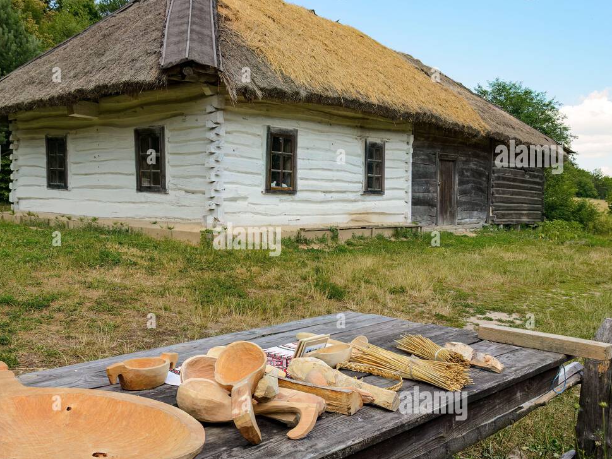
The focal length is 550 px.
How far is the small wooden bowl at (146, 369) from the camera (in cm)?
179.5
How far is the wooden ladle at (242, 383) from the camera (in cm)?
163.2
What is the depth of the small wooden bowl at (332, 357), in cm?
200.2
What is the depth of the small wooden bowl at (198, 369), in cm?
177.9
